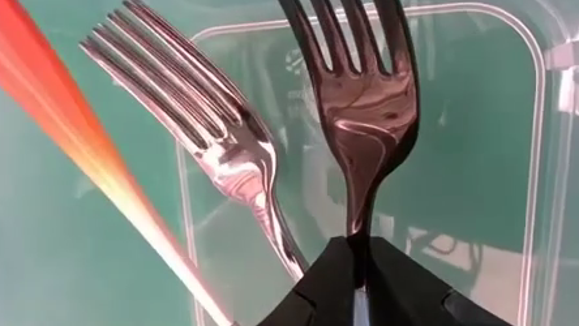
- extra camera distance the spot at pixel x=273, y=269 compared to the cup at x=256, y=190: Not in frame
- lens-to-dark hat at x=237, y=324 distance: Not in view
